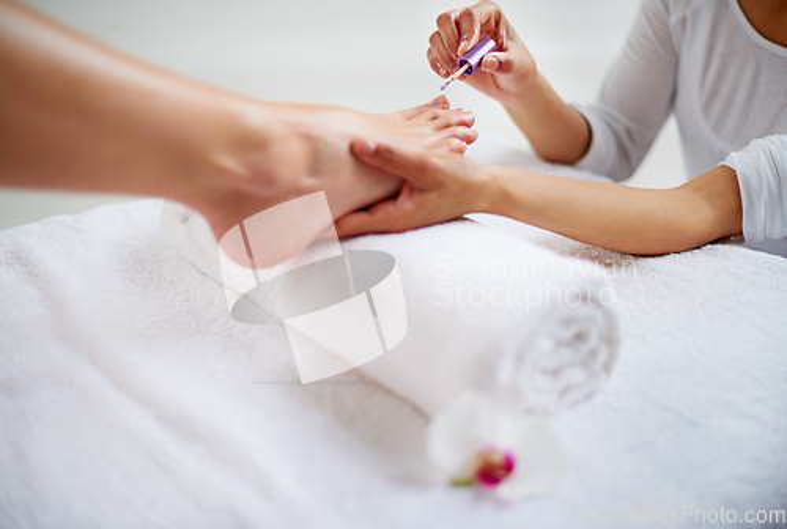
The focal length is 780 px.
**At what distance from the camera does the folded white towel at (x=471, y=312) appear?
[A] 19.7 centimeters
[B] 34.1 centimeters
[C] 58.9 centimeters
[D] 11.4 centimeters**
[C] 58.9 centimeters

